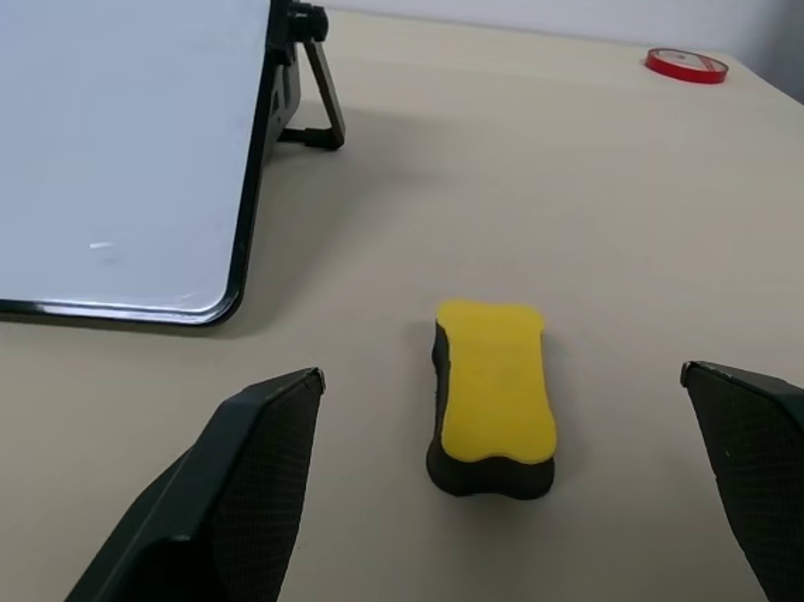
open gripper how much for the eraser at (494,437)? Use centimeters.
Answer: 3.3 cm
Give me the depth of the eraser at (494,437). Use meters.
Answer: 0.153 m
